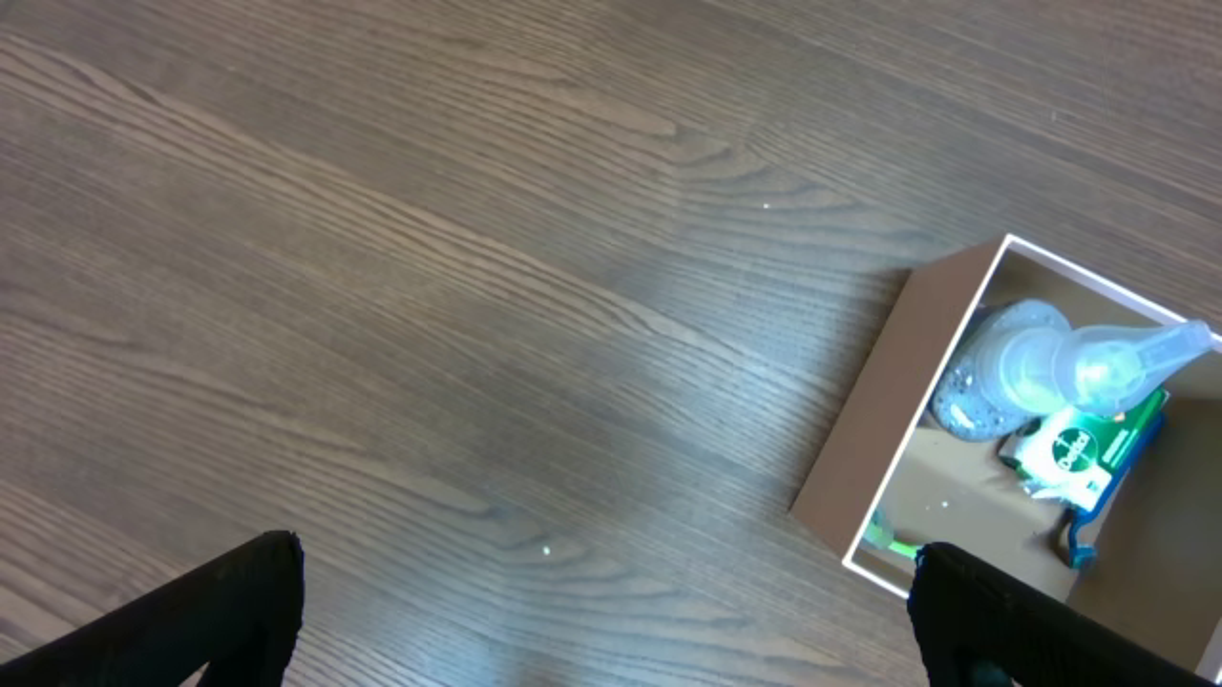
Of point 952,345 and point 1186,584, point 1186,584 is lower.
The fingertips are 316 millimetres off the table.
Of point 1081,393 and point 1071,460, point 1081,393 is higher.
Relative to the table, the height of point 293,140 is 0 millimetres.
